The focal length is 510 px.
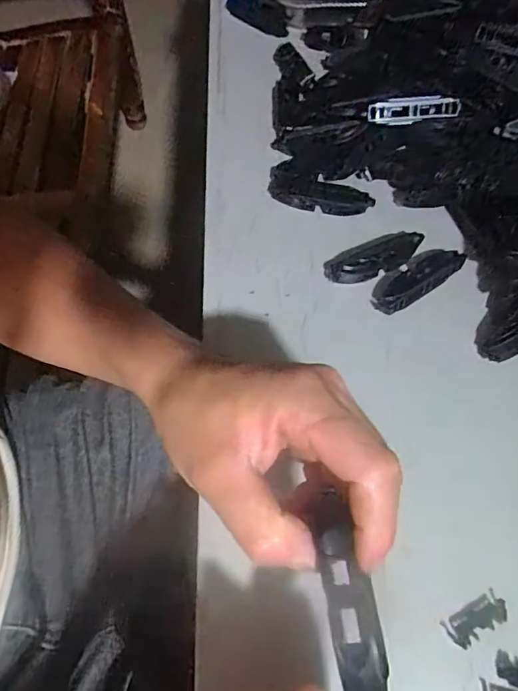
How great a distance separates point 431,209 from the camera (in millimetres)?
413

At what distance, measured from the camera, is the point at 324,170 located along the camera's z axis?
16.95 inches

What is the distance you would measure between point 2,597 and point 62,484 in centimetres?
8.6

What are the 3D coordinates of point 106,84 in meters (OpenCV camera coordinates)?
(-0.344, -0.591, 1.150)

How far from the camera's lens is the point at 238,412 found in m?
0.221

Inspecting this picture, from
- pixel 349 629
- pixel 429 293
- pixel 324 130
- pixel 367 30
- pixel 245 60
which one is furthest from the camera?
pixel 245 60

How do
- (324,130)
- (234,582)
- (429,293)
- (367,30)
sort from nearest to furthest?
1. (234,582)
2. (429,293)
3. (324,130)
4. (367,30)

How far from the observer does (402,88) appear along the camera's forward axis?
438mm

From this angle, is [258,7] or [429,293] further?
[258,7]

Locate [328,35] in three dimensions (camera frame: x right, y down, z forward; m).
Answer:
(0.071, -0.318, 0.520)

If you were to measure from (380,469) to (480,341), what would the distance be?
8.16 inches

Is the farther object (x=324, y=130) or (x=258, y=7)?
(x=258, y=7)

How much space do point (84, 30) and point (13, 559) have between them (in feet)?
3.292

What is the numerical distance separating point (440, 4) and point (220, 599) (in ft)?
1.712

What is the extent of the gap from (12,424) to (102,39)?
1009mm

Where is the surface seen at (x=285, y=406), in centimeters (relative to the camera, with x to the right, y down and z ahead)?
(1.1, 2.6, 21.3)

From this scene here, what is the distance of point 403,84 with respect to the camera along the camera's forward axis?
0.442 meters

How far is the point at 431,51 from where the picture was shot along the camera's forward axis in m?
0.451

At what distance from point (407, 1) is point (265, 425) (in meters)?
0.465

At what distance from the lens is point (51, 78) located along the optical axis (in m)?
0.993

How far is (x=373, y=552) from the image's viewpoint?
20.2cm

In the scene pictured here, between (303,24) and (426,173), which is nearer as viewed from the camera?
(426,173)

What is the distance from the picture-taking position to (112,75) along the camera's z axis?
44.54 inches
